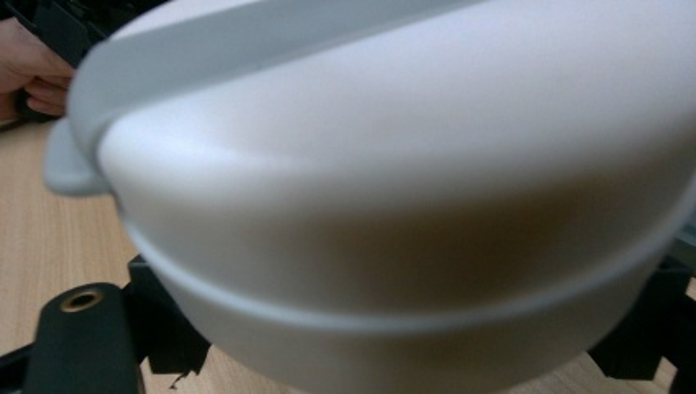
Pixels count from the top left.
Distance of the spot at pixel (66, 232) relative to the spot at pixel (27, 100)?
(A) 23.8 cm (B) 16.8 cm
(B)
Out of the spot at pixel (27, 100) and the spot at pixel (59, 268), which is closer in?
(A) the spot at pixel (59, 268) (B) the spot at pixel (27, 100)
(A)
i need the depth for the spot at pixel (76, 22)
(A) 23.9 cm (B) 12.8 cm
(A)
